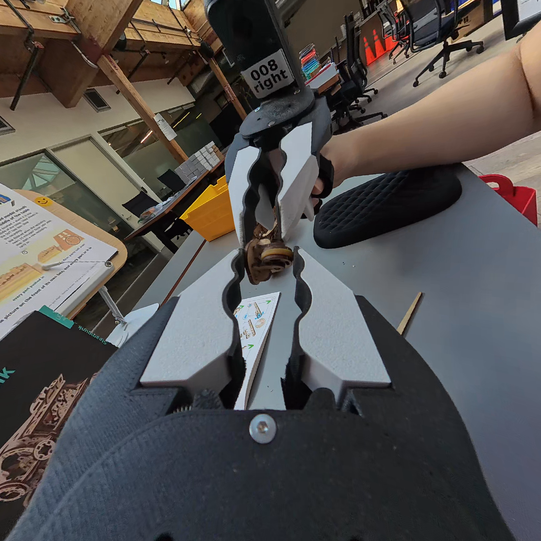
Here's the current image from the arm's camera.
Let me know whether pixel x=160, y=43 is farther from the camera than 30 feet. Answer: No.
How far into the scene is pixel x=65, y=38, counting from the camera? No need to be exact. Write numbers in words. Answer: Eleven feet.
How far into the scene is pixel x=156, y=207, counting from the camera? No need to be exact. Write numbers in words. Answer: Eight feet.
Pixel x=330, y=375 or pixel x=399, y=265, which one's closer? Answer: Pixel x=330, y=375.
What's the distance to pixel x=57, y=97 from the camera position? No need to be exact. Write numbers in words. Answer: Fourteen feet.
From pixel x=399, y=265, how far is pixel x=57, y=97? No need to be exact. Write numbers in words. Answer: Twenty-one feet.
